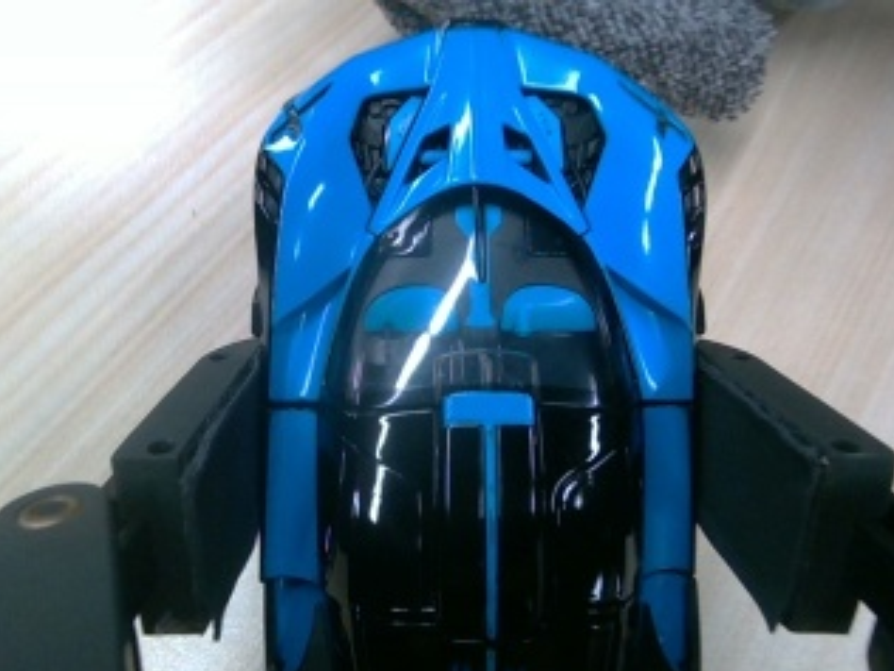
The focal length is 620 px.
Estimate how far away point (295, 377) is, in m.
0.084
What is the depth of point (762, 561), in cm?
7.1
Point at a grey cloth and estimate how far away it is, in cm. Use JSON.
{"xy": [688, 46], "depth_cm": 14.8}
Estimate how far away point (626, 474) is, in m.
0.080
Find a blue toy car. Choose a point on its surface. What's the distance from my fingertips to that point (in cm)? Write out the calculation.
Where the fingertips would meet: at (465, 380), depth ≈ 11.4 cm
Blue toy car: at (482, 182), depth ≈ 8.5 cm
Forward = object depth − fingertip depth = 8.5 − 11.4 = -2.9 cm
Right of the fingertips ≈ 0.0 cm
Down from the fingertips ≈ -2.9 cm
Distance = √(forward² + right² + down²) = √((-2.9)² + 0.0² + (-2.9)²) = 4.1 cm
